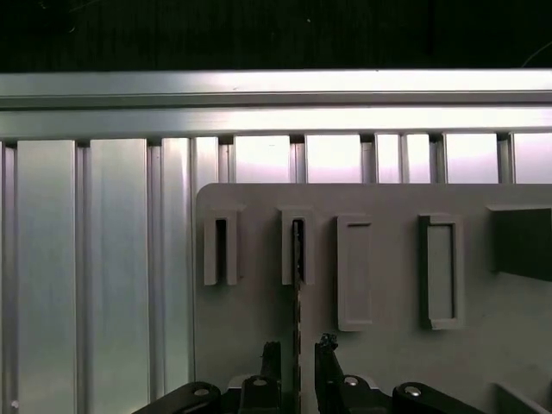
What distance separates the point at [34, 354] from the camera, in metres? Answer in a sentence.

In this image, the depth of the point at [34, 354] is roughly 0.182m.

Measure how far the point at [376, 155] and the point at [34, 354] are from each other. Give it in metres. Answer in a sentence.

The point at [376, 155] and the point at [34, 354] are 0.216m apart.

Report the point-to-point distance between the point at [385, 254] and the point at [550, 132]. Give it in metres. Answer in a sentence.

The point at [385, 254] and the point at [550, 132] sit about 0.122m from each other.

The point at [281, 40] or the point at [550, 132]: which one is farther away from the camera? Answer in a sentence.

Of the point at [281, 40] and the point at [550, 132], the more distant from the viewpoint is the point at [281, 40].

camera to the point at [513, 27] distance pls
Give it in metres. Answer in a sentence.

The point at [513, 27] lies at roughly 1.046m from the camera.

